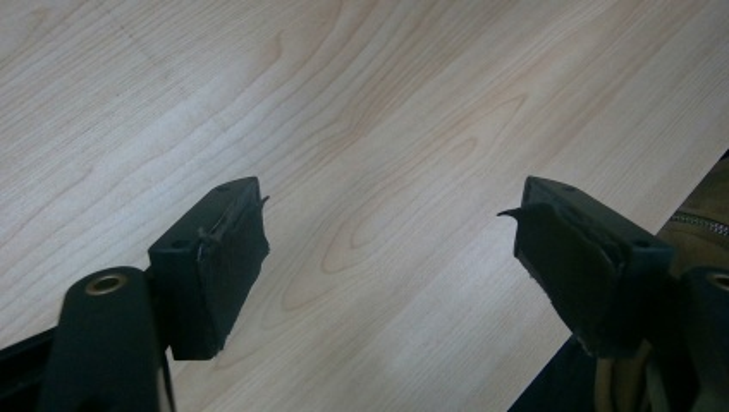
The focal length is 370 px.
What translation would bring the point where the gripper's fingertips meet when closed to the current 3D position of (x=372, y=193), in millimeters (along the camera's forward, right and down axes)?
(115, 0, -3)

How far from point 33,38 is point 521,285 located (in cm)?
32.0

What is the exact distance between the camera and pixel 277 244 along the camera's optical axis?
0.211 meters

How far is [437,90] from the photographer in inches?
9.45

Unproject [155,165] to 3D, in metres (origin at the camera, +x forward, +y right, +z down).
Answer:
(0.210, -0.118, -0.023)

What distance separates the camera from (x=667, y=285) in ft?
0.228

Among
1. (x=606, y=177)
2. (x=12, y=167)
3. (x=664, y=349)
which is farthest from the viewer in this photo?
(x=606, y=177)

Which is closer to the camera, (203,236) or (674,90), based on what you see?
(203,236)

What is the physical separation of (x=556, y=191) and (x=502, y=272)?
146 mm

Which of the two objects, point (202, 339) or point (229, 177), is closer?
point (202, 339)

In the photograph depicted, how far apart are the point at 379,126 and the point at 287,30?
8.4 cm

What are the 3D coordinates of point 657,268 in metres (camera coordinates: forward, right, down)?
(0.068, 0.054, 0.012)

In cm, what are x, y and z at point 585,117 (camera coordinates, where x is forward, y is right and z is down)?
(25.2, 15.0, -6.0)

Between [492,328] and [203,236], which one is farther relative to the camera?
[492,328]

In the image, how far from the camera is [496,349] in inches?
8.57

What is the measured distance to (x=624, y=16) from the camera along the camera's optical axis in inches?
10.61

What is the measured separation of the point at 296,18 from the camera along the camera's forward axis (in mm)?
236

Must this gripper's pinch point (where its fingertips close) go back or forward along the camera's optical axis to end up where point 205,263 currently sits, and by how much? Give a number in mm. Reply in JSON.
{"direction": "back", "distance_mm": 36}

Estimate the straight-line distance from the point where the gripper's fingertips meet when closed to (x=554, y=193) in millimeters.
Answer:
45

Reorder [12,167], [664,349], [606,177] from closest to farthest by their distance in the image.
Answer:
[664,349], [12,167], [606,177]

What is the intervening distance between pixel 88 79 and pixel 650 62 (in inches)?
14.57

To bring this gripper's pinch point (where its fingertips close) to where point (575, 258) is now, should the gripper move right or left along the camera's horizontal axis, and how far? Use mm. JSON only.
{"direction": "right", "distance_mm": 41}

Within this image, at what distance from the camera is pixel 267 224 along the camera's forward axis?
212mm

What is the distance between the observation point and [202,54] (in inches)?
8.83

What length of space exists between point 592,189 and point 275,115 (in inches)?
8.20

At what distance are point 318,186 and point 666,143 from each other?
0.242m

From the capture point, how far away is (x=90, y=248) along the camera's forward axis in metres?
0.198
